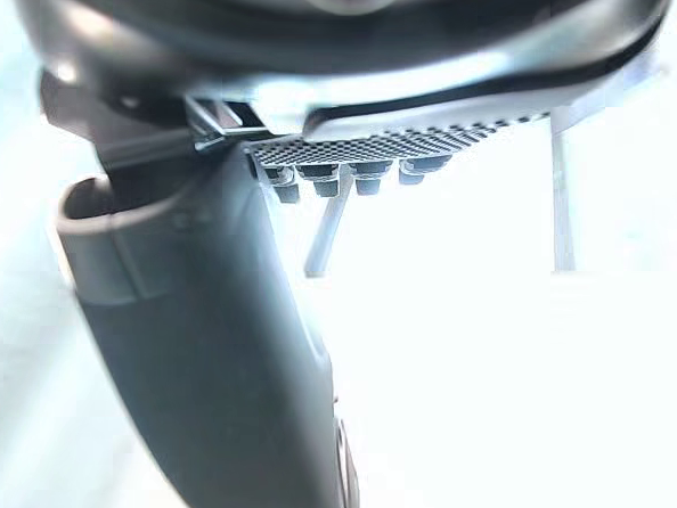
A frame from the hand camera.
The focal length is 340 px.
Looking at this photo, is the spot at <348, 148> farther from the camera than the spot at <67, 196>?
Yes.
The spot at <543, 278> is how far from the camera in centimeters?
100.4 cm.
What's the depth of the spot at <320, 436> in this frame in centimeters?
7.3 cm.
